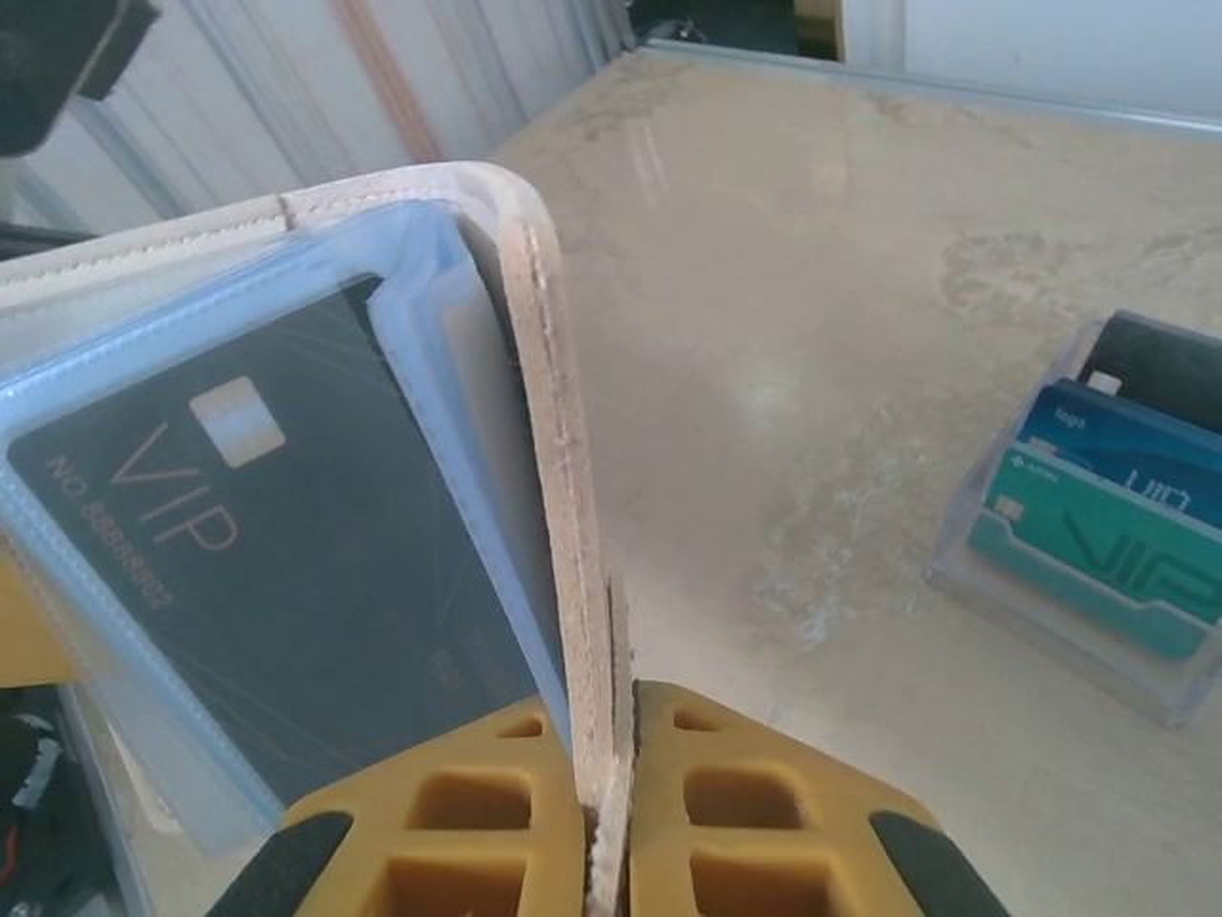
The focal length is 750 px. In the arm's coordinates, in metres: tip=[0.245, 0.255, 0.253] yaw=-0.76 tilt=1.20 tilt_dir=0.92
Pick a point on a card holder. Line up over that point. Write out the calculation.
Card holder: pixel (1100, 574)
Going straight down, the gripper lands at: (612, 725)
Error right in the picture ≈ 0.140 m
Error up in the picture ≈ 0.122 m
Picture right, in the arm's axes = (cos(yaw), sin(yaw)) = (cos(-0.76), sin(-0.76)) = (0.725, -0.689)
Picture up, in the arm's axes = (-sin(yaw), cos(yaw)) = (0.689, 0.725)
Move = error right · picture right + error up · picture up = 0.140 · (0.725, -0.689) + 0.122 · (0.689, 0.725) = (0.186, -0.008) m
Target = tip + move = (0.245, 0.255) + (0.186, -0.008) = (0.431, 0.247) m
Length of the move = √(0.186² + (-0.008)²) = 0.186 m
Lined up to begin with (within 0.02 m)? 0.186 ≥ 0.02, so no
